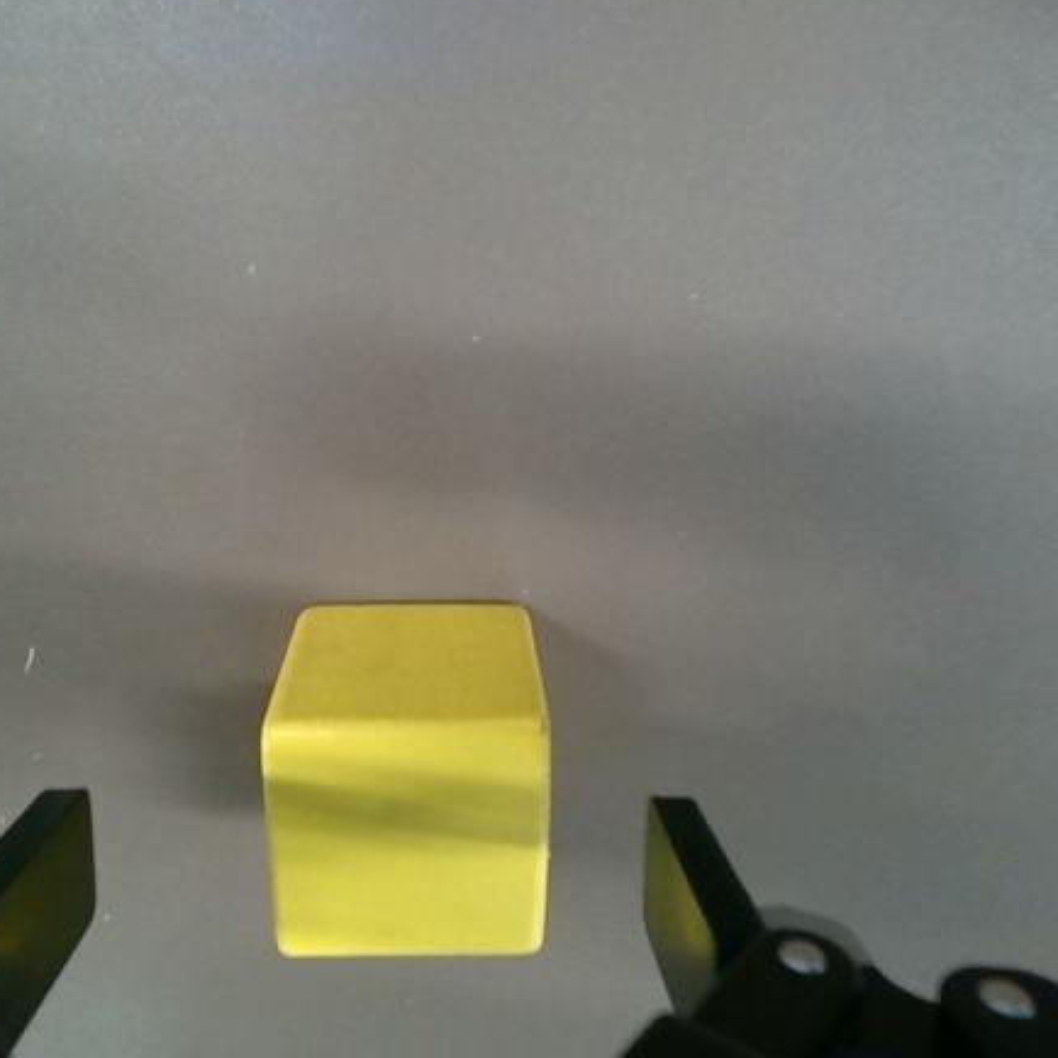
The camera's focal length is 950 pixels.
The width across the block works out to 4.9 cm.
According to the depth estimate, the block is 16.2 cm from the camera.
